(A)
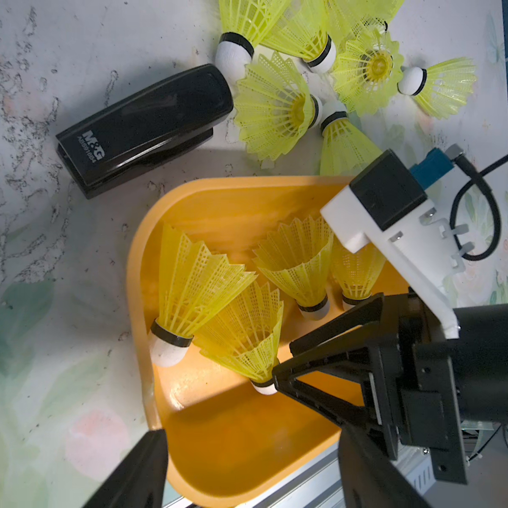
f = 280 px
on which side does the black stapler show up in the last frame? left
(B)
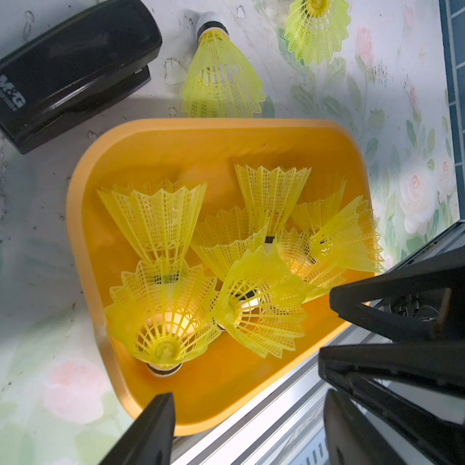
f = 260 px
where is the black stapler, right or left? left
